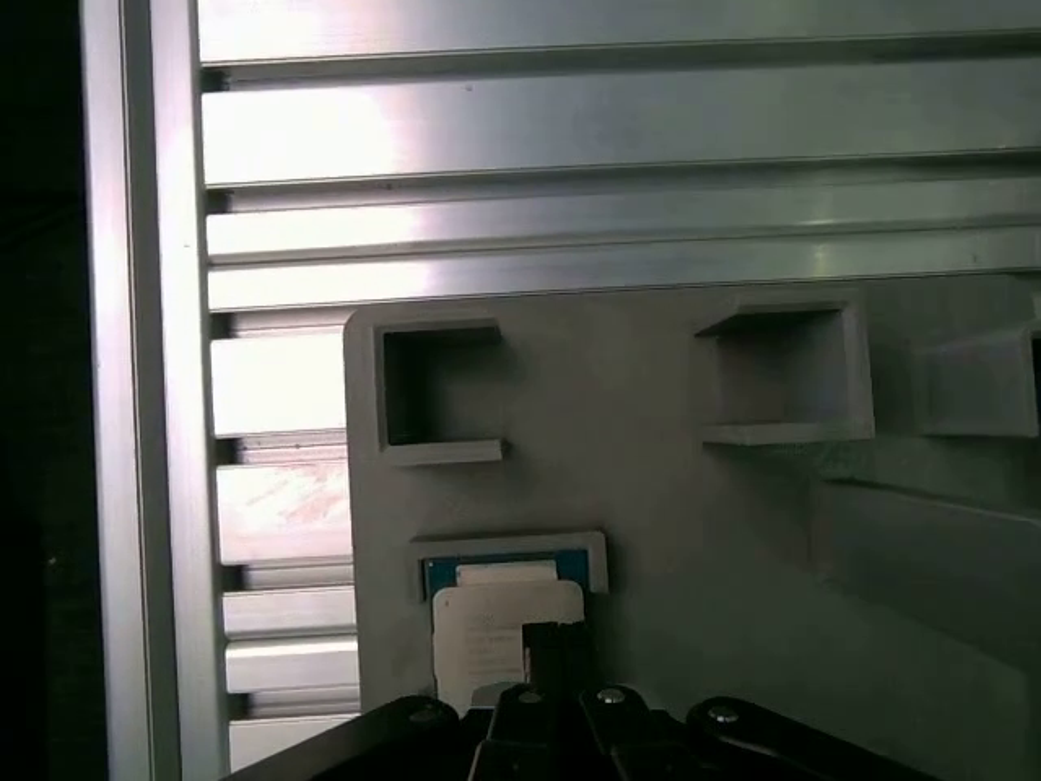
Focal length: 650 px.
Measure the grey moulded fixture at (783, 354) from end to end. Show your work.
True size ≈ 3.8 cm
Opposite edges: (781, 292), (788, 443)
Size in the image = sqrt((788 - 781)^2 + (443 - 292)^2) = 151 px
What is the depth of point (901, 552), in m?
0.16
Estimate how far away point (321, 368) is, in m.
0.20
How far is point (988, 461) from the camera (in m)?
0.20
